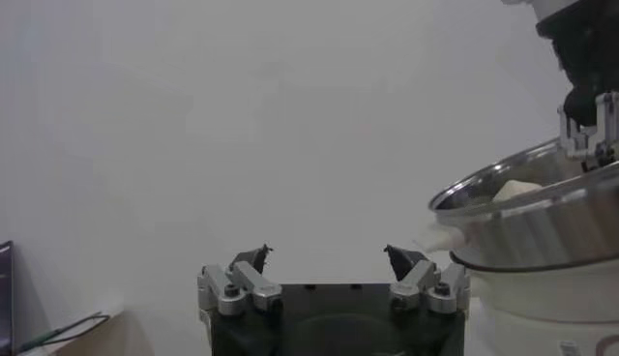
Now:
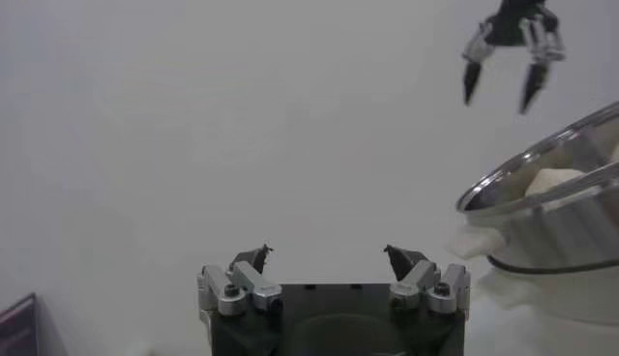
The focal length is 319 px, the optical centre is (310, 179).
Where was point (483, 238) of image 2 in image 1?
[446, 235]
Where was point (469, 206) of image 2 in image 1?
[440, 206]
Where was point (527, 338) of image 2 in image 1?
[474, 329]
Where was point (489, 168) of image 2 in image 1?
[466, 174]
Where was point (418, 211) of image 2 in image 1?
[395, 205]
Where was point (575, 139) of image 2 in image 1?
[543, 157]
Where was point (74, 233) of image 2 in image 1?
[57, 186]
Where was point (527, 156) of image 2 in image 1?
[498, 167]
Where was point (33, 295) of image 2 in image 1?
[10, 243]
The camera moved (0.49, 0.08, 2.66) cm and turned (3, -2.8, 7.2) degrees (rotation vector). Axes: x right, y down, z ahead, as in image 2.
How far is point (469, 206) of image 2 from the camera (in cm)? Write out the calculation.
In image 1: (440, 206)
Lens distortion: small
Without the rotation = (440, 206) rotated by (-3, 2.8, -7.2) degrees = (463, 206)
Shift in x = 463 - 469 = -6 px, too small to triangulate
Estimated depth ≈ 41.7 cm
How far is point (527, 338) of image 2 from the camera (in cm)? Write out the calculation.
In image 1: (474, 329)
Lens distortion: small
Without the rotation = (474, 329) rotated by (-3, 2.8, -7.2) degrees = (519, 330)
Shift in x = 519 - 527 = -8 px, too small to triangulate
Estimated depth ≈ 46.1 cm
